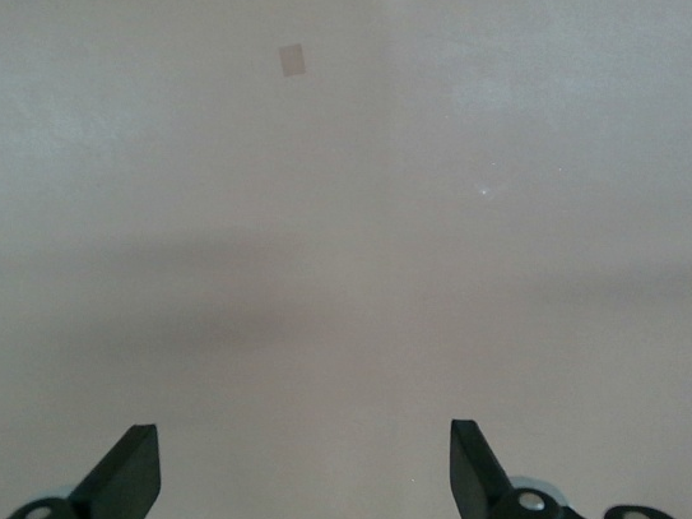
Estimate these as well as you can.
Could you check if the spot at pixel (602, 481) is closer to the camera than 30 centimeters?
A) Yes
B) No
B)
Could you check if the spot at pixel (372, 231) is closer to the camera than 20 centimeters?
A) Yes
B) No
B)
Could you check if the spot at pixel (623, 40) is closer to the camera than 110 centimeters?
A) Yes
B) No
A)
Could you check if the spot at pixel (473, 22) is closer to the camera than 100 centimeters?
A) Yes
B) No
A)
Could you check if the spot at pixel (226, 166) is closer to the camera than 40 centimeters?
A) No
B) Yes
A)
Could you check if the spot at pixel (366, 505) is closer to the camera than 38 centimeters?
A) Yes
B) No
B)
